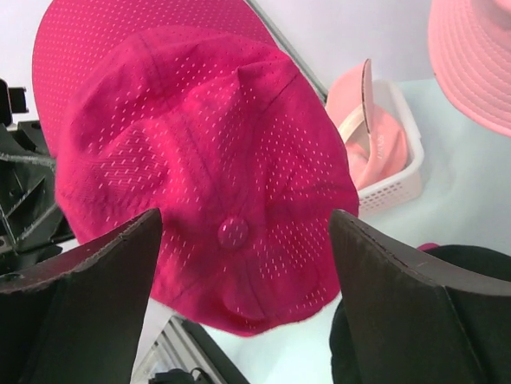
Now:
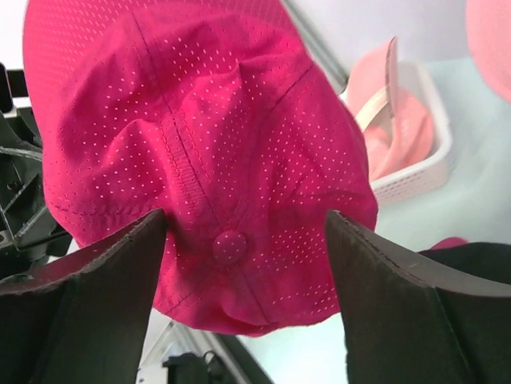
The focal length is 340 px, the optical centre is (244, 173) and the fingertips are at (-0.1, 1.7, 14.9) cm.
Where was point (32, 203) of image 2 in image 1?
[33, 209]
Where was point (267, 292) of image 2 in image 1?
[264, 283]
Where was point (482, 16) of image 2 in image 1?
[441, 39]
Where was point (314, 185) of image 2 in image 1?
[304, 180]
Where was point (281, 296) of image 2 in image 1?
[277, 288]
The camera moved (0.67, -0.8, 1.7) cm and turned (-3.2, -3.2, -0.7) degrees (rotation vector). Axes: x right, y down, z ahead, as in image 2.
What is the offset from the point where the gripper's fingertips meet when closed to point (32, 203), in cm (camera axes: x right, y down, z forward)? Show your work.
Match in image 1: (33, 209)
Lens distortion: small
Without the rotation = (33, 209) rotated by (3.2, 3.2, 0.7) degrees = (59, 187)
Parallax in x = 59 - 32 = 27 px
Pixels from centre = 59 - 244 = -185 px
Depth = (focal length × move right - pixels from centre × move ahead) / parallax = (340 × 0.67 - (-185) × 1.7) / 27 = (227.8 - (-314.5)) / 27 = 542.3 / 27 = 20.1 cm
Right of the camera ≈ -12.7 cm
Down from the camera ≈ 1.8 cm
From the fingertips = (right, down, depth) - fingertips = (-12.7, 1.8, 20.1) - (-0.1, 1.7, 14.9) = (-12.6, 0.1, 5.2) cm
Between the fingers? no
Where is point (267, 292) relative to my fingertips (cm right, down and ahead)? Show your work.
Match in image 1: (264, 283)
Lens distortion: small
Without the rotation = (264, 283) rotated by (3.2, 3.2, 0.7) degrees = (281, 263)
Parallax in y = 263 - 292 = -29 px
Pixels from centre = 263 - 173 = 90 px
Depth = (focal length × move down - pixels from centre × move ahead) / parallax = (340 × (-0.8) - 90 × 1.7) / (-29) = (-272 - 153) / (-29) = -425 / (-29) = 14.7 cm
Right of the camera = (x - centre x) × depth / focal length = (267 - 244) × 14.7 / 340 = 1.0 cm
Down from the camera = (y - centre y) × depth / focal length = (292 - 173) × 14.7 / 340 = 5.1 cm
From the fingertips = (right, down, depth) - fingertips = (1.0, 5.1, 14.7) - (-0.1, 1.7, 14.9) = (1.1, 3.4, -0.2) cm
Between the fingers? no
